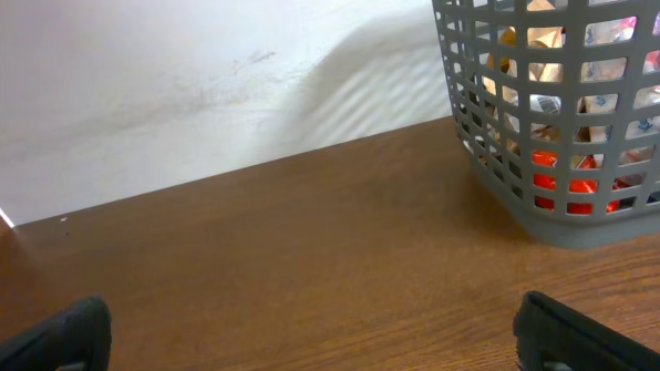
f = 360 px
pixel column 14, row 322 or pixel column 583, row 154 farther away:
Pixel column 14, row 322
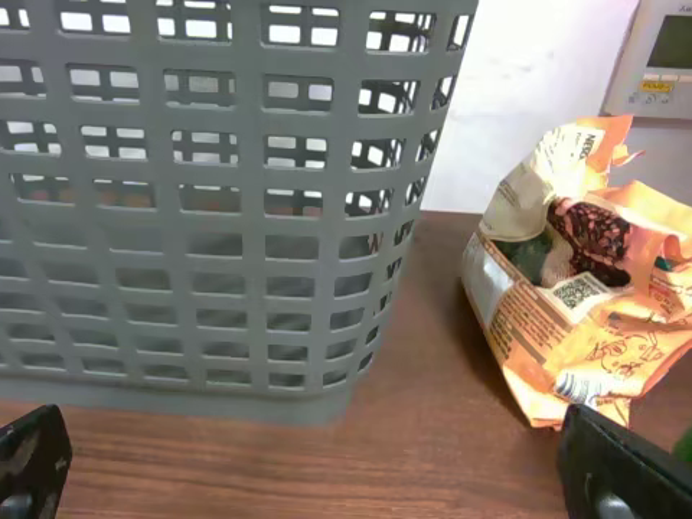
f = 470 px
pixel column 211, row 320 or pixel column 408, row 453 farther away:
Pixel column 408, row 453
